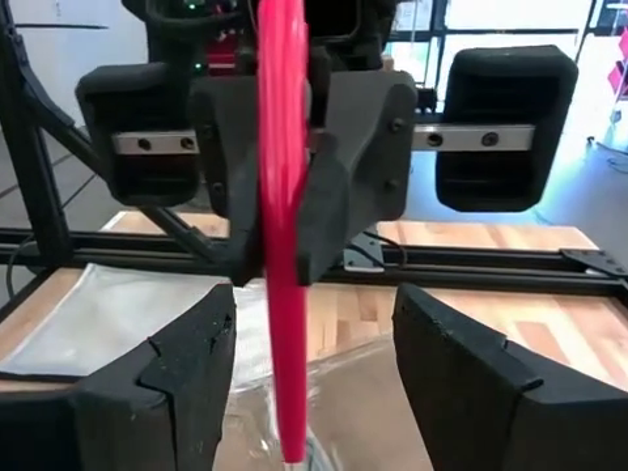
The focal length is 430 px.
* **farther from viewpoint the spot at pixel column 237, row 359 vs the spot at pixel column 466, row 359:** spot at pixel column 237, row 359
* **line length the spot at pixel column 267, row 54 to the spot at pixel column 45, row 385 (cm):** 42.2
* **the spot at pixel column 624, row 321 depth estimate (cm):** 50.2
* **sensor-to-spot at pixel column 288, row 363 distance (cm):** 12.7
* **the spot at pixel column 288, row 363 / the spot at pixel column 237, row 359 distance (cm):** 32.3
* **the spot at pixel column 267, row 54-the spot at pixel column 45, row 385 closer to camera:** spot at pixel column 267, row 54
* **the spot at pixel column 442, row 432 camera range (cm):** 8.3
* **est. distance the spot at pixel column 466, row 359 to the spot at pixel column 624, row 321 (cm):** 54.0
